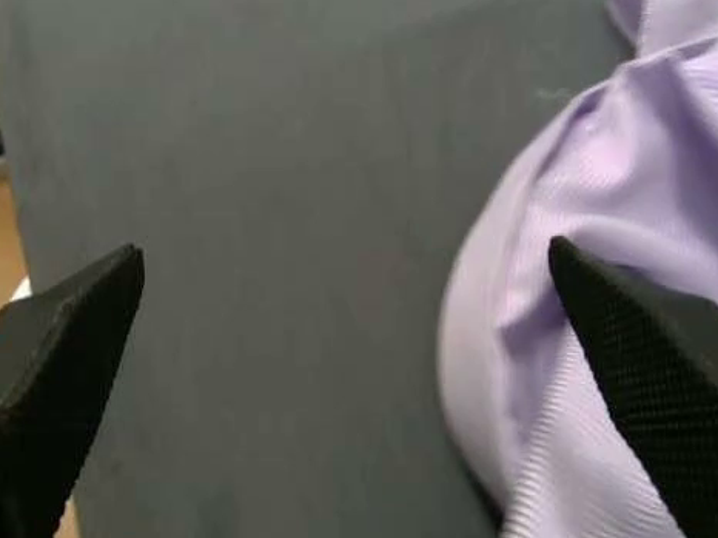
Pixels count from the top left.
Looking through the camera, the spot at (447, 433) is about 21.2 centimetres away.
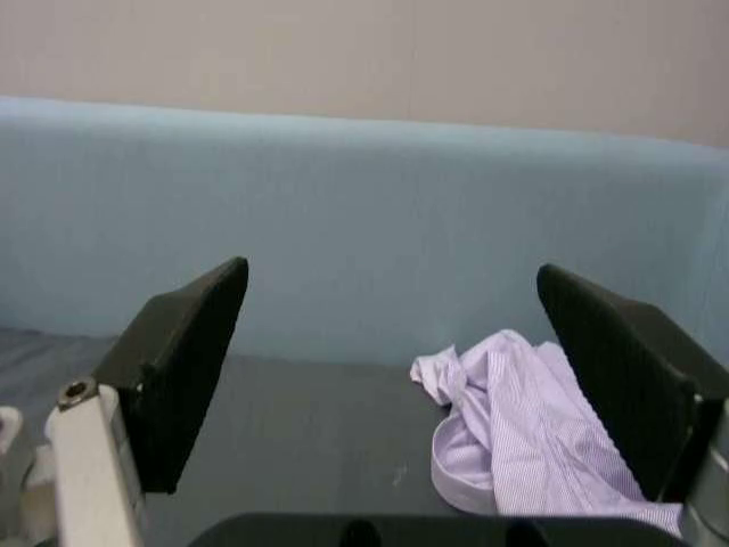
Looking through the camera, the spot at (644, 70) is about 66.8 centimetres away.
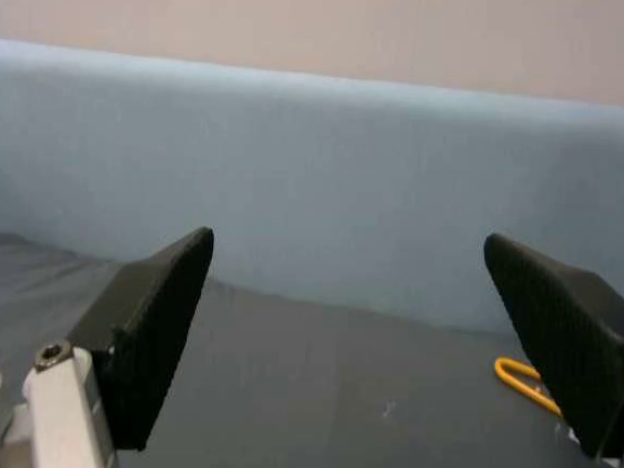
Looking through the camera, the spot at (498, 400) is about 50.3 centimetres away.
